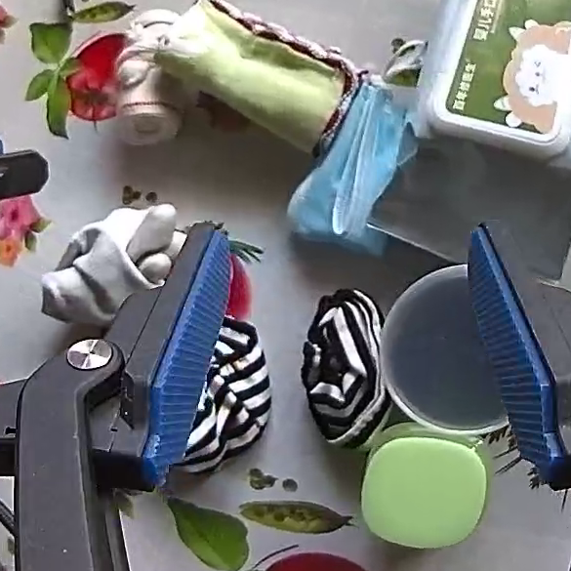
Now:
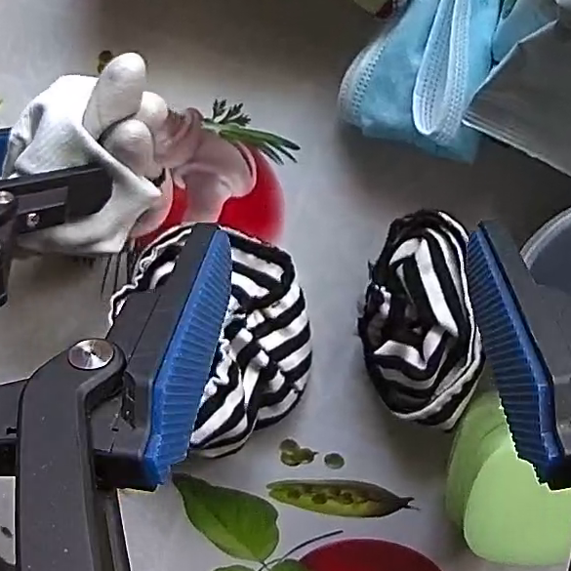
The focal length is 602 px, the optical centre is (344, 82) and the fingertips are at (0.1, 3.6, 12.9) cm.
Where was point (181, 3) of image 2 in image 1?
[181, 151]
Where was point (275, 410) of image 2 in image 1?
[242, 440]
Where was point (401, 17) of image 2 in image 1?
[327, 155]
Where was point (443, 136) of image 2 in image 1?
[352, 235]
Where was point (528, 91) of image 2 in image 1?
[411, 200]
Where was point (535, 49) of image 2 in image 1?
[408, 170]
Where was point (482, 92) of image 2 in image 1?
[378, 203]
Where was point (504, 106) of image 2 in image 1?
[396, 213]
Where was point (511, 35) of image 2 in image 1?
[399, 161]
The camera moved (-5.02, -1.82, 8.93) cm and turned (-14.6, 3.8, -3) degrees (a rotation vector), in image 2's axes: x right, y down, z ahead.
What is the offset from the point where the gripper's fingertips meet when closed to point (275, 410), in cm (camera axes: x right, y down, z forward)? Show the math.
In image 1: (242, 440)
Lens distortion: too large to triangulate
Depth ≈ 20.0 cm
Right of the camera ≈ -2.6 cm
Down from the camera ≈ 12.3 cm
From the fingertips = (right, down, depth) - fingertips = (-2.6, 12.3, 20.0) - (0.1, 3.6, 12.9) = (-2.7, 8.7, 7.1) cm
Between the fingers? no
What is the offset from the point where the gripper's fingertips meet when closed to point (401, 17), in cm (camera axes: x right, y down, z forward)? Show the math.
In image 1: (327, 155)
Lens distortion: small
With the camera's turn undone = (327, 155) rotated by (14.6, -3.8, 3) degrees = (287, -1)
Parallax in x = 287 - 401 = -114 px
Pixels from centre = 287 - 344 = -57 px
Depth = (focal length × move right - pixels from centre × move ahead) / parallax = (602 × (-5.02) - (-57) × 8.93) / (-114) = (-3022.04 - (-509.01)) / (-114) = -2513.03 / (-114) = 22.0 cm
Right of the camera = (x - centre x) × depth / focal length = (401 - 344) × 22.0 / 602 = 2.1 cm
Down from the camera = (y - centre y) × depth / focal length = (17 - 82) × 22.0 / 602 = -2.4 cm
From the fingertips = (right, down, depth) - fingertips = (2.1, -2.4, 22.0) - (0.1, 3.6, 12.9) = (2.0, -6.0, 9.1) cm
Between the fingers? no
